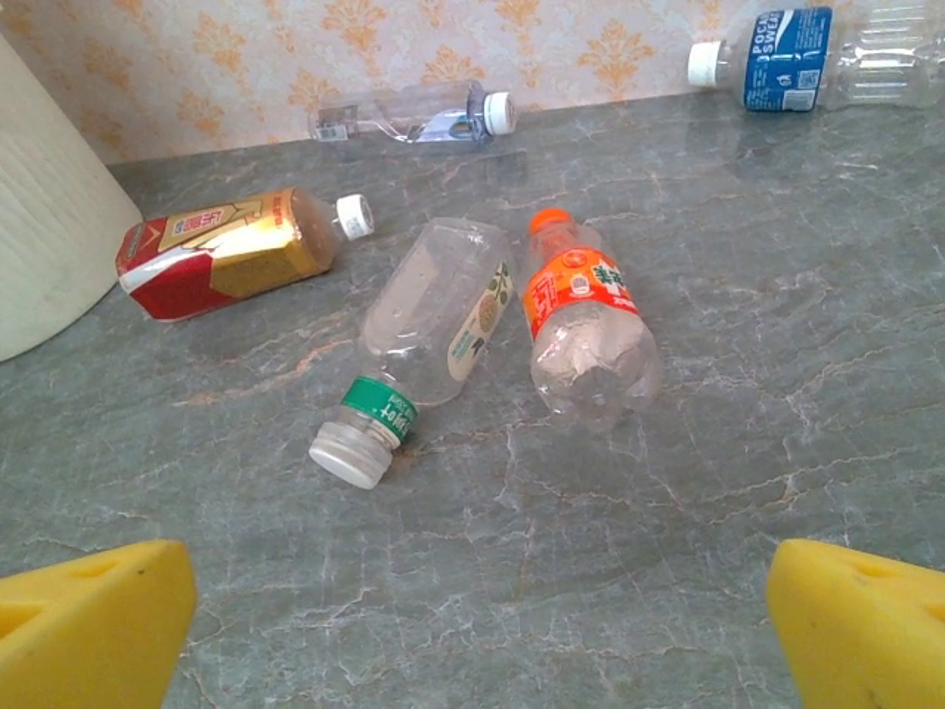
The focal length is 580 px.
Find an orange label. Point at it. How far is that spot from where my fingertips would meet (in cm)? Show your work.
Where the fingertips would meet: at (480, 566), depth ≈ 9.3 cm
Orange label: at (579, 273), depth ≈ 30.0 cm
Forward = object depth - fingertip depth = 30.0 - 9.3 = 20.7 cm
Right of the fingertips ≈ 5.2 cm
Down from the fingertips ≈ -7.4 cm
Total distance = sqrt(forward^2 + right^2 + down^2) = sqrt(20.7^2 + 5.2^2 + (-7.4)^2) = 22.6 cm
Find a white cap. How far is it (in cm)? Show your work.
Position in the image: (346, 451)
Edges: (317, 436), (383, 472)
Apparent size = sqrt((383 - 317)^2 + (472 - 436)^2) = 75 px
Real size ≈ 3.8 cm
Depth = focal length * real size / apparent size = 580 * 3.8 / 75 = 29.4 cm
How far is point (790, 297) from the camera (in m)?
0.328
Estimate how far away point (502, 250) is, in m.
0.342
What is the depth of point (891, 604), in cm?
6.9
